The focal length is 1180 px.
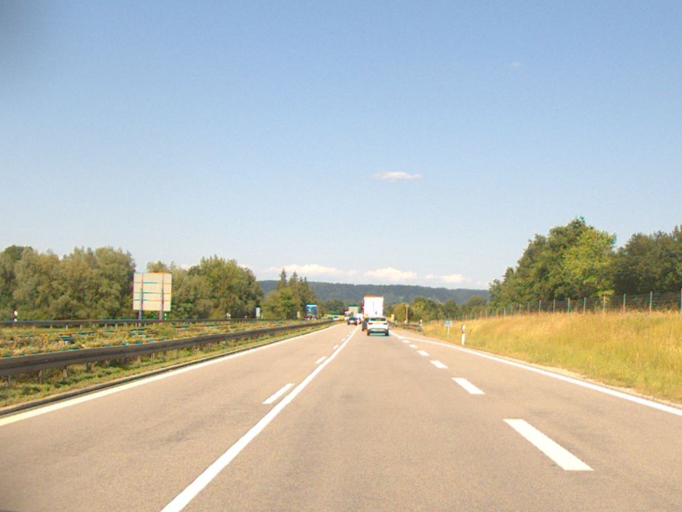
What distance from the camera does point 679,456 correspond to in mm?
12997

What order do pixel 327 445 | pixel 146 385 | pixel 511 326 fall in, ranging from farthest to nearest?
pixel 511 326 → pixel 146 385 → pixel 327 445

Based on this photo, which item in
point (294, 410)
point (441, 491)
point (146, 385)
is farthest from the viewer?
point (146, 385)

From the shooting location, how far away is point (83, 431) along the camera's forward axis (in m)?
15.6

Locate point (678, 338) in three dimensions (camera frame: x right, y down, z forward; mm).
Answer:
(11448, 2631, 39305)

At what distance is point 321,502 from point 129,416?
28.6 ft

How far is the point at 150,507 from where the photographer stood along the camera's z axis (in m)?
9.43

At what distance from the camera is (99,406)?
65.8 ft

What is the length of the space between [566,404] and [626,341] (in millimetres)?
24698

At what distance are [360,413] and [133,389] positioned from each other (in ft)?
25.7

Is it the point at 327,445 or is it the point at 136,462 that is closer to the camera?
the point at 136,462

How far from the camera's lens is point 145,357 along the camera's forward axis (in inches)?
1384

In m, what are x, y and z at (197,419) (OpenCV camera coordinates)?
(-2.13, 2.32, 17.57)

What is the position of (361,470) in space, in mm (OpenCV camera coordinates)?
(198, 2038, 11630)

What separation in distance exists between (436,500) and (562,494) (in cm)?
117

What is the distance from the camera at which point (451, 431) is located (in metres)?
15.7

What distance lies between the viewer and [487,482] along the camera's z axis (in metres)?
10.6

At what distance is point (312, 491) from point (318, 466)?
5.85ft

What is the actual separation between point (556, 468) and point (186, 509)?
4.19 m

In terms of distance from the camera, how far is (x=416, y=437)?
583 inches

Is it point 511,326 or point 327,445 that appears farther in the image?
point 511,326

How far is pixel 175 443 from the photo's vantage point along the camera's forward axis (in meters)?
14.1
